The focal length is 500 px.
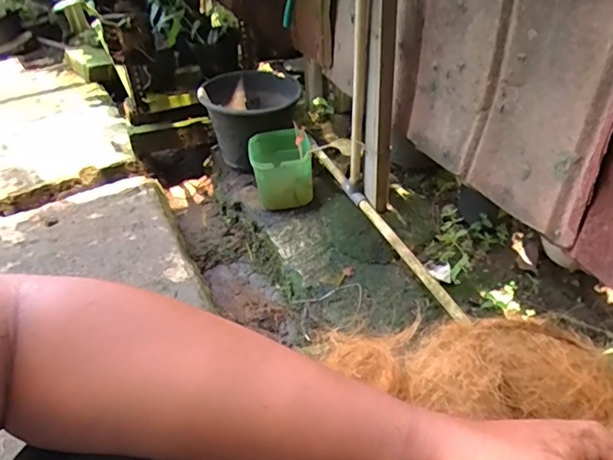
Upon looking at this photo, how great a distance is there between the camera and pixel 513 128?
0.796 metres

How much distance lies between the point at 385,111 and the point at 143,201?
0.676 m

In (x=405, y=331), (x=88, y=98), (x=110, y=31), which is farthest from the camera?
(x=88, y=98)

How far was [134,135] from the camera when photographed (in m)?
1.444

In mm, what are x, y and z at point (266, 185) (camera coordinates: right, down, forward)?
(-97, -108, 1209)

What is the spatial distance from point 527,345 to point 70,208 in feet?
3.791

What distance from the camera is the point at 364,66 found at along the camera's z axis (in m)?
0.975

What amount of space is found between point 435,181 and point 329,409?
1.061 metres

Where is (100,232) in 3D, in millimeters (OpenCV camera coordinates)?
(-516, 5, 1258)

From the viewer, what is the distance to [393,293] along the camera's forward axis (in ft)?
3.381

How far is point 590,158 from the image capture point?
66.8cm

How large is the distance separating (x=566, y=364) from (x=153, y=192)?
40.79 inches

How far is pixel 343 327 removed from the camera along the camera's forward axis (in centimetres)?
96.6

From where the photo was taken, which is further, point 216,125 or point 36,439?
point 216,125

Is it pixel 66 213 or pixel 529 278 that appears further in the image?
pixel 66 213

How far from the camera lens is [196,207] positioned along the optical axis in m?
1.504

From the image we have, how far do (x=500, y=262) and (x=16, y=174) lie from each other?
137.1 centimetres

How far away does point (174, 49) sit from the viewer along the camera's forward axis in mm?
1406

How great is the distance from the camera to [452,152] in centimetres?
92.0

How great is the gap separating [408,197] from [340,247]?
0.201 m

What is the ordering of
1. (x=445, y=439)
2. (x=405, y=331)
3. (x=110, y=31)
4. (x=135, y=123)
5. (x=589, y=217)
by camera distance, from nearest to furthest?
(x=445, y=439)
(x=589, y=217)
(x=405, y=331)
(x=110, y=31)
(x=135, y=123)

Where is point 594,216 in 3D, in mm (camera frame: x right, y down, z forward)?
(395, -19, 691)
